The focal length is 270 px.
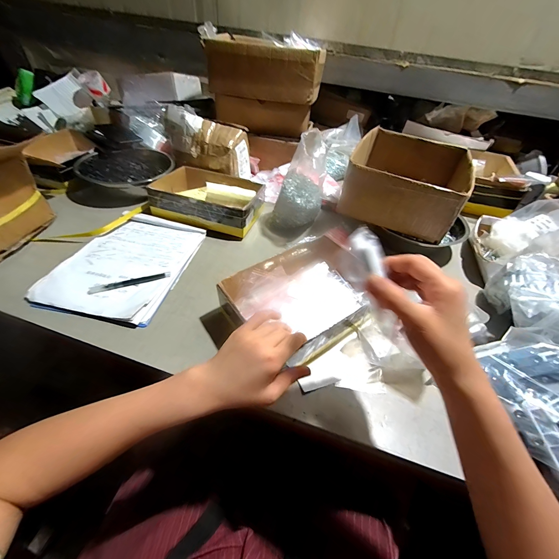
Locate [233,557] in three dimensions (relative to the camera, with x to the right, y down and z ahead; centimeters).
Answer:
(-5.7, 34.8, 34.0)

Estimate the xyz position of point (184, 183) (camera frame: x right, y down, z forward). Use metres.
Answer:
(-0.261, -0.265, 0.749)

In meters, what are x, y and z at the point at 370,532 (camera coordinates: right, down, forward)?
(0.132, 0.365, 0.393)

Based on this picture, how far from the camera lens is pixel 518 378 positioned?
38.2 cm

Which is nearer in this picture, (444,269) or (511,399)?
(511,399)

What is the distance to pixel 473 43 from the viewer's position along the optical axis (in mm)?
751

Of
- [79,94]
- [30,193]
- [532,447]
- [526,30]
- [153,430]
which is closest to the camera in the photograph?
[153,430]

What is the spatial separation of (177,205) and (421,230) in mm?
555

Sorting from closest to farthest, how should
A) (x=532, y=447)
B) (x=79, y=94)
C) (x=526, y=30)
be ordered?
(x=532, y=447) → (x=526, y=30) → (x=79, y=94)

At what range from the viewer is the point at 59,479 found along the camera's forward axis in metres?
0.257

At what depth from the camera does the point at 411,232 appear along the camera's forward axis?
604mm

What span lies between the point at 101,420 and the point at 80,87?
1.359 m

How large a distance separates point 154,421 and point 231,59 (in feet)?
2.766

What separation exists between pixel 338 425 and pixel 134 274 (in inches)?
17.83

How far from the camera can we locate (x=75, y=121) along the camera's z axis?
1.041 m

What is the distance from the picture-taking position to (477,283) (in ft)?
2.045

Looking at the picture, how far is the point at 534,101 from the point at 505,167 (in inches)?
7.06

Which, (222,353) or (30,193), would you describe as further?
(30,193)

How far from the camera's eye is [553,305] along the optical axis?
403 millimetres

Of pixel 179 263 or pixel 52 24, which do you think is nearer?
pixel 179 263

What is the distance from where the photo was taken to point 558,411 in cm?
35.2

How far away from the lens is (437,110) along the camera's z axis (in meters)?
0.882

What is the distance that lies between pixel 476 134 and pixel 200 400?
1.128 m
